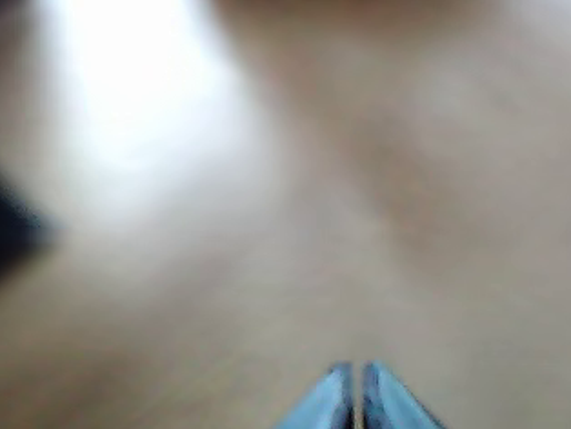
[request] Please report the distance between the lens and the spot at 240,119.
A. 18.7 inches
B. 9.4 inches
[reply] A. 18.7 inches
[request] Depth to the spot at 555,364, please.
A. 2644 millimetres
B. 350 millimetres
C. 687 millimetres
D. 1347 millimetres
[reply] B. 350 millimetres
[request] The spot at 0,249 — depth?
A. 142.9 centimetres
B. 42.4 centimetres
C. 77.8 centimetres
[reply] B. 42.4 centimetres
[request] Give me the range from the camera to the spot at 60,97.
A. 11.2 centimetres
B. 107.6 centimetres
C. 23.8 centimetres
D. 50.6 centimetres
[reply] D. 50.6 centimetres
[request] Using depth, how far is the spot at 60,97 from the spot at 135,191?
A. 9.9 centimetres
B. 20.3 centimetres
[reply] A. 9.9 centimetres
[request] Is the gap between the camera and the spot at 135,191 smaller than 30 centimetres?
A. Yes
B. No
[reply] B. No
